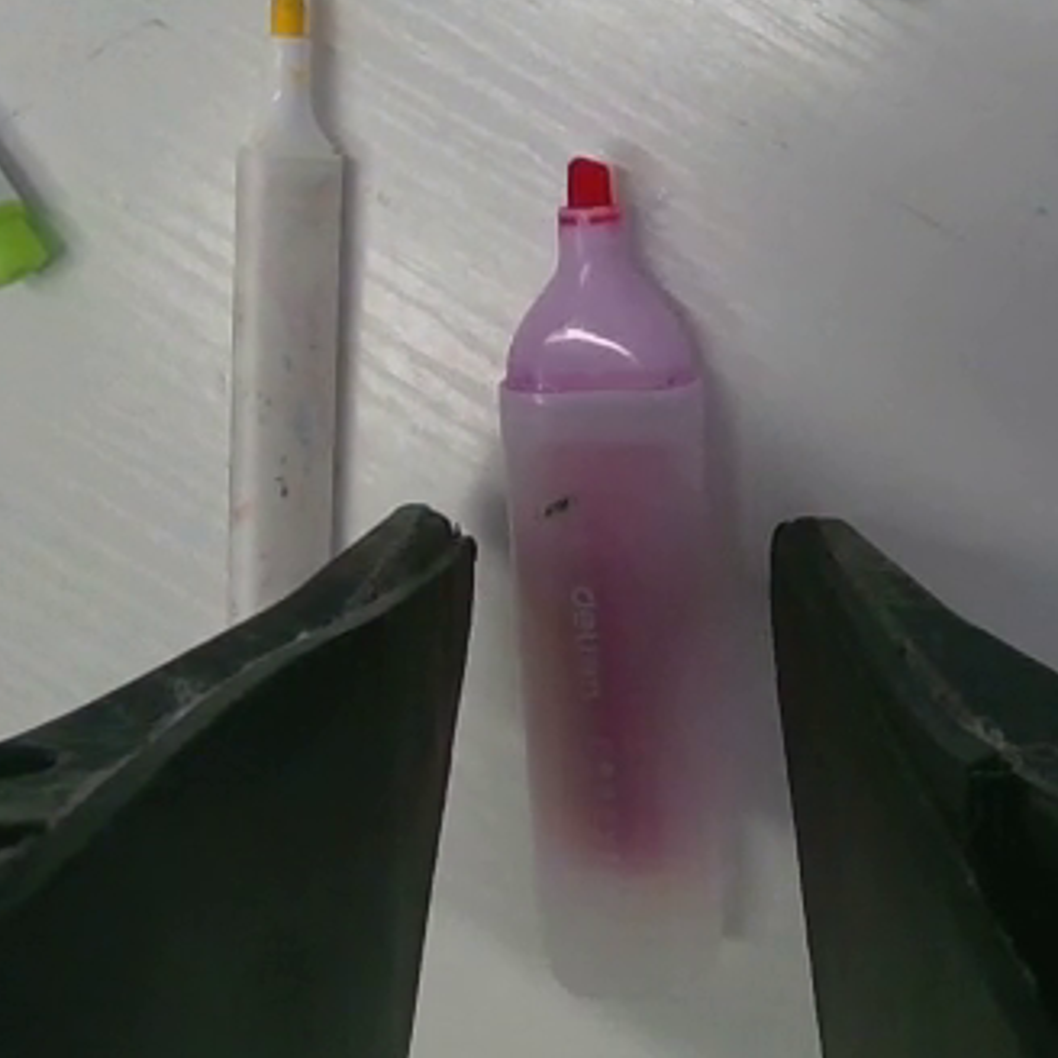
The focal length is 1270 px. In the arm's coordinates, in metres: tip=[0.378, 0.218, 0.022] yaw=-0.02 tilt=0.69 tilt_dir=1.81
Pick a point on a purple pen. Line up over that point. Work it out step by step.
Purple pen: at (614, 520)
Spot straight below the gripper: (615, 542)
Gap right in the picture ≈ 0.001 m
Gap up in the picture ≈ 0.003 m
Picture right, in the arm's axes = (cos(yaw), sin(yaw)) = (cos(-0.02), sin(-0.02)) = (1.000, -0.020)
Picture up, in the arm's axes = (-sin(yaw), cos(yaw)) = (0.020, 1.000)
Move = gap right × picture right + gap up × picture up = 0.001 × (1.000, -0.020) + 0.003 × (0.020, 1.000) = (0.001, 0.003) m
New position = tip + move = (0.378, 0.218) + (0.001, 0.003) = (0.379, 0.221) m
Distance to move = √(0.001² + 0.003²) = 0.003 m
Lined up before the move (within 0.02 m)? 0.003 < 0.02, so yes
